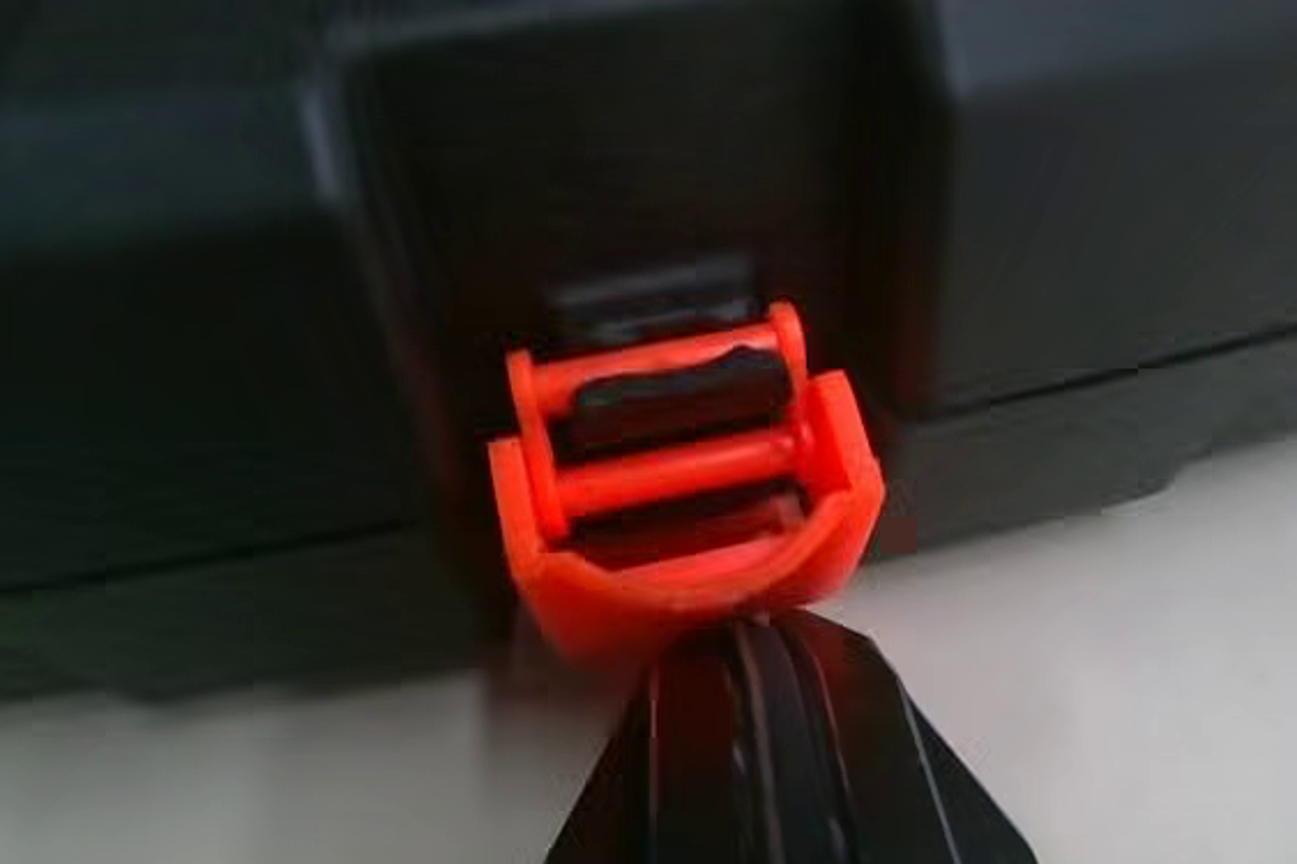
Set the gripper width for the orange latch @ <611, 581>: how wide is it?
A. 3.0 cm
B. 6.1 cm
A.
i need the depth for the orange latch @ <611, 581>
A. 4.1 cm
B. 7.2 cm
B.
